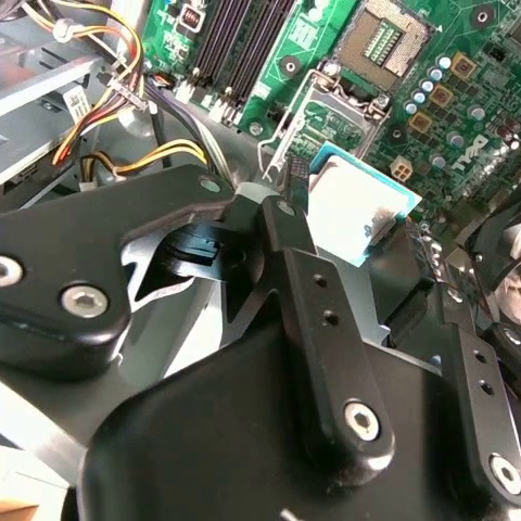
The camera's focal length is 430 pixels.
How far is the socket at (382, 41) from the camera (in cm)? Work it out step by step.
Real span ≈ 4.0 cm
Edge pixels: (352, 22), (413, 61)
Span in the image = √((413 − 352)² + (61 − 22)²) = 72 px
Distance = focal length × real span / span in the image = 430 × 4.0 / 72 = 23.9 cm
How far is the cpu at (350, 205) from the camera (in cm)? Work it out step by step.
Real span ≈ 3.5 cm
Edge pixels: (324, 250), (373, 169)
Span in the image = √((373 − 324)² + (250 − 169)²) = 95 px
Distance = focal length × real span / span in the image = 430 × 3.5 / 95 = 15.8 cm
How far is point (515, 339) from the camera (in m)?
0.124
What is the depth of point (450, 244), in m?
0.286
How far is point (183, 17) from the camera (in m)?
0.228
